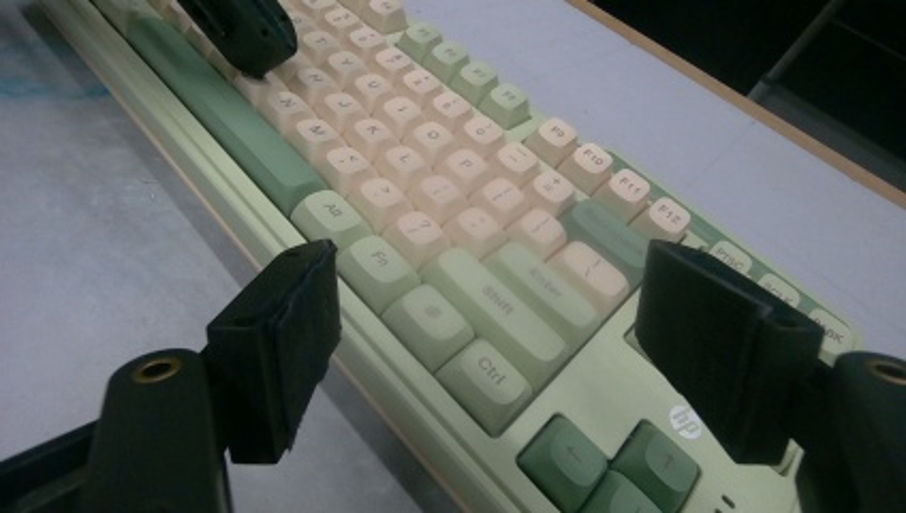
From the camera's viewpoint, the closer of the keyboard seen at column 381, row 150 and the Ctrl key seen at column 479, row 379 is the Ctrl key.
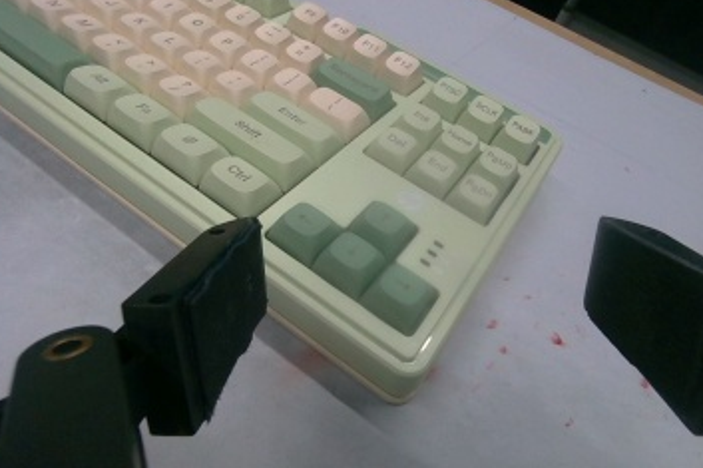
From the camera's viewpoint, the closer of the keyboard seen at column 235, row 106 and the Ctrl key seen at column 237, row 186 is the Ctrl key.
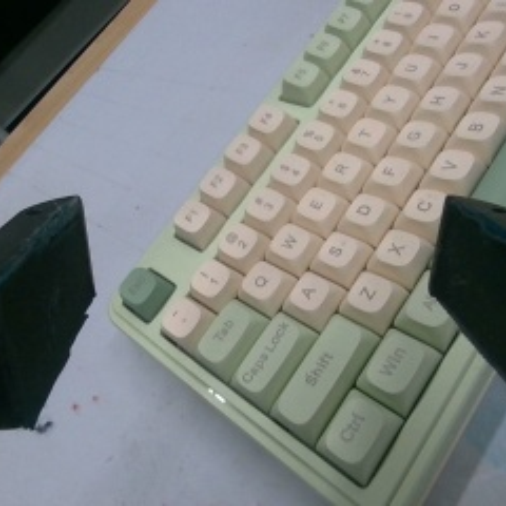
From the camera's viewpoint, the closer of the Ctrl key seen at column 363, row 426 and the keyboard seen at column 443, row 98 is the Ctrl key.
